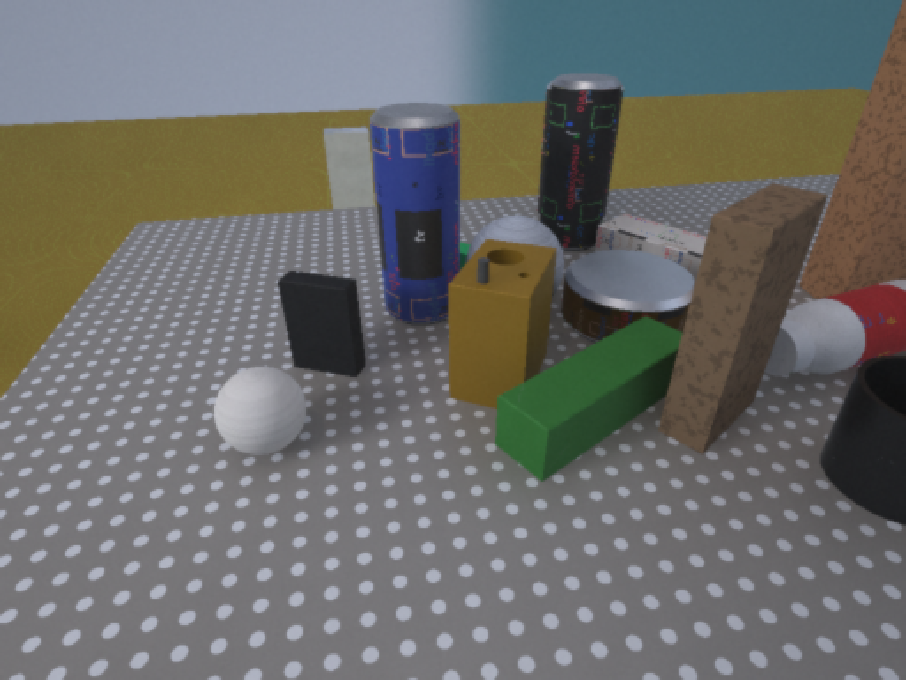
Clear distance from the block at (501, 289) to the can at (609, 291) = 1.2 inches
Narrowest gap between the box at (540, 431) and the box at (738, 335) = 0.4 inches
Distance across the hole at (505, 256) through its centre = 0.8 inches
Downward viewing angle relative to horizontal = 33 degrees
